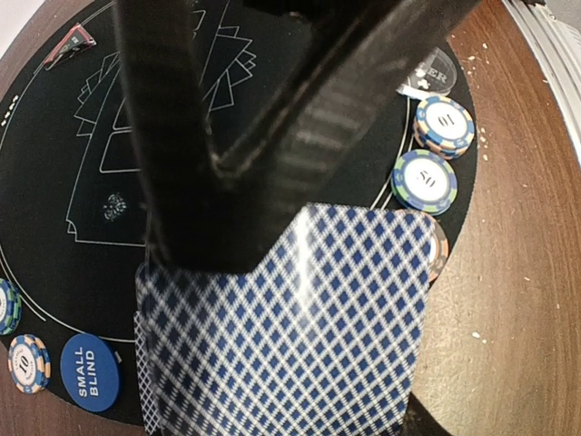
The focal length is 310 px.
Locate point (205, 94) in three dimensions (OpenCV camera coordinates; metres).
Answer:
(-0.065, -0.093, 0.194)

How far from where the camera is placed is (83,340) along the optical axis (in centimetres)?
14.3

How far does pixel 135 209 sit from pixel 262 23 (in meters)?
0.18

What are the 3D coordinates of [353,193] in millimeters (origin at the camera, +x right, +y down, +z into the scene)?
(31, -19, 168)

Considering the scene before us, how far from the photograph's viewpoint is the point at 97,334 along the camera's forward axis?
5.83 inches

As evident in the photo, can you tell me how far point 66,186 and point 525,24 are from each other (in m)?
0.48

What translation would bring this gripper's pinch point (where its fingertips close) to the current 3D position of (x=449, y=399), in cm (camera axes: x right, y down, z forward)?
(8.2, 4.1, 4.2)

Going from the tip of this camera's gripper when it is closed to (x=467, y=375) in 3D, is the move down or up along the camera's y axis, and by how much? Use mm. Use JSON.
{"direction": "down", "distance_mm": 29}

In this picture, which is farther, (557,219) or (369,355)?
(557,219)

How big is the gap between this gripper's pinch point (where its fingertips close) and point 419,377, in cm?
8.3

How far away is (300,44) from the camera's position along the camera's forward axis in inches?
8.15

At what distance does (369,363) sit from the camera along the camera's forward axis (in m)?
0.06

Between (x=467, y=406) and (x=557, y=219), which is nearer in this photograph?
(x=467, y=406)

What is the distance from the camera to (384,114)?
0.18 metres

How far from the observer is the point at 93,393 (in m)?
0.13

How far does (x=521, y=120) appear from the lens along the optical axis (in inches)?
7.36

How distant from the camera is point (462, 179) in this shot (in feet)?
0.56

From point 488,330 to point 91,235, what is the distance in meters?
0.25

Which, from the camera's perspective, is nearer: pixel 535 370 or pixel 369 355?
pixel 369 355

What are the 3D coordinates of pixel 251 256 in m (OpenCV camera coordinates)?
(-0.007, 0.004, 0.044)

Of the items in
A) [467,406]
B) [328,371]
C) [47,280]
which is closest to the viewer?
[328,371]

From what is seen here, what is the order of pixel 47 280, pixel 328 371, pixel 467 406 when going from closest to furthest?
1. pixel 328 371
2. pixel 467 406
3. pixel 47 280

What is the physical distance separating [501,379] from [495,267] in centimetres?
6.7

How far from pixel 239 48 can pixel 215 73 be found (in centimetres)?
3.1

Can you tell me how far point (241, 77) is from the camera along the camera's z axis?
0.649 feet

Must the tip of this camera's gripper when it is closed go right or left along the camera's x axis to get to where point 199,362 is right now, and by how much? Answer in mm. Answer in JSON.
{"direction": "left", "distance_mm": 21}

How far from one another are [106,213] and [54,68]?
0.724 ft
